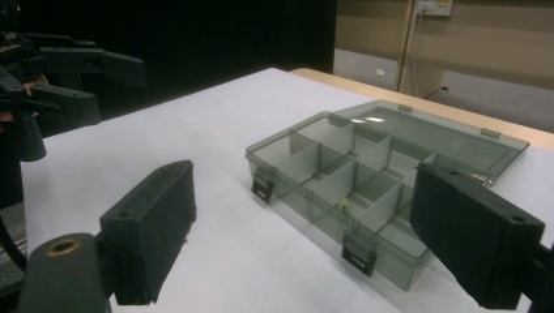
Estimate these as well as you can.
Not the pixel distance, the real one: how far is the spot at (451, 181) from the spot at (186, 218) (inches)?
about 3.1 inches
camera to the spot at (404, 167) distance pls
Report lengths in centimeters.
about 31.7 centimeters
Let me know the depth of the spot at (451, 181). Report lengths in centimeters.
about 8.0 centimeters
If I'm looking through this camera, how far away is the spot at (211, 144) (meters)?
about 0.402 meters
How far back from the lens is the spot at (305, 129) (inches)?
about 14.0 inches
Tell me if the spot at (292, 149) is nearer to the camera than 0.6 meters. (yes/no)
yes
